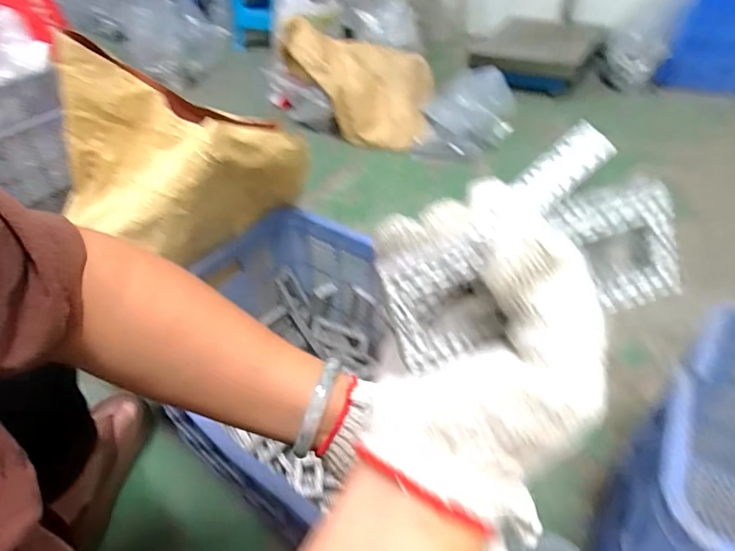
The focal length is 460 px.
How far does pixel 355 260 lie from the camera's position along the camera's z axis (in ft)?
2.493

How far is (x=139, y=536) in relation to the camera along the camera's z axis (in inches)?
27.33

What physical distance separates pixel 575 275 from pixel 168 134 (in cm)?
62.3

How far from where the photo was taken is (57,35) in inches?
23.42

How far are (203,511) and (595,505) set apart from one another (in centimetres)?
58.3

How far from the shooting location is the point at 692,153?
1350 millimetres

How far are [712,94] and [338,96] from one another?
120.8cm

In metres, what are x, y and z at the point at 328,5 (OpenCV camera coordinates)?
(-0.136, -0.900, 1.527)

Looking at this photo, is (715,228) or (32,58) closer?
(715,228)

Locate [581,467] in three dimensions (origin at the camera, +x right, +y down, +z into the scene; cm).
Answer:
(32.0, 29.1, 72.6)

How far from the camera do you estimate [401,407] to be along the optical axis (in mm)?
185

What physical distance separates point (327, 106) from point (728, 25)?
4.114 feet

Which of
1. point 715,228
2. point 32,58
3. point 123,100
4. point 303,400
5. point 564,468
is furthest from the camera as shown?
point 32,58

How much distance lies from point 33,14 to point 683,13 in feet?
6.826

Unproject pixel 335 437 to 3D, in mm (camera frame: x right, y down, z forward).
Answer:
(-21, 101, 287)

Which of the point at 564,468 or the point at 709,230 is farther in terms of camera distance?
the point at 709,230

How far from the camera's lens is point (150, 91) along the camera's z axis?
0.631 metres

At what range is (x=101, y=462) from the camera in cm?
67.3

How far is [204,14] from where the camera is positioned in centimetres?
236.0

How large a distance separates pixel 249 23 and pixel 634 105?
176.4cm

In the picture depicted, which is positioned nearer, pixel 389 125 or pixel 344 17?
pixel 389 125

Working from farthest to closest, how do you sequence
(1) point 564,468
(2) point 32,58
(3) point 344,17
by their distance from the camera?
(3) point 344,17
(2) point 32,58
(1) point 564,468

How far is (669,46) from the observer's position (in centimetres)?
158.1
